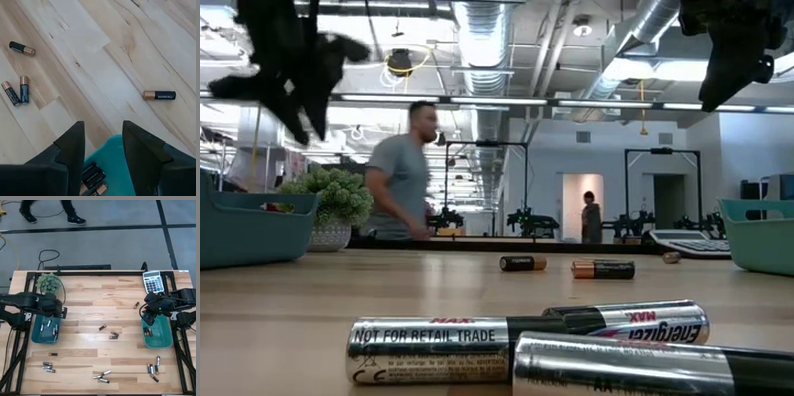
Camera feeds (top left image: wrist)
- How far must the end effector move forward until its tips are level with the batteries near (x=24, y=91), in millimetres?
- 197 millimetres.
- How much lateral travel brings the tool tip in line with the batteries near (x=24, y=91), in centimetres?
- 12 centimetres to the left.
